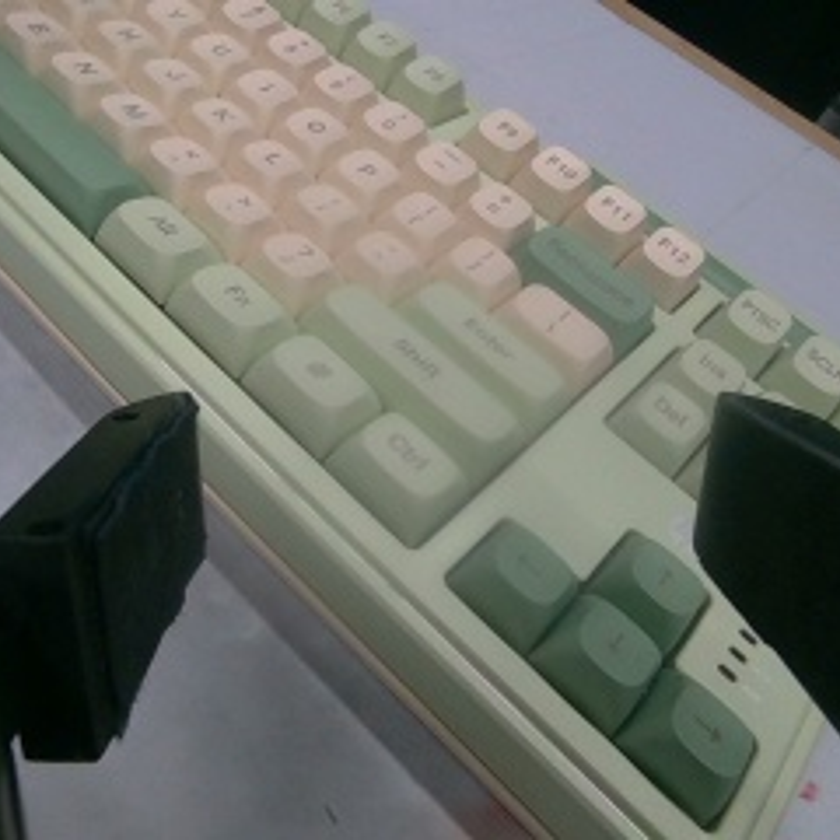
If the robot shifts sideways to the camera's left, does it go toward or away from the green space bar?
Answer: toward
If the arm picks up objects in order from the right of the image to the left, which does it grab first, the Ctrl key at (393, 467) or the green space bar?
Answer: the Ctrl key
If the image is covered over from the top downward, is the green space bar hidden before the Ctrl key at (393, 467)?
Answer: yes
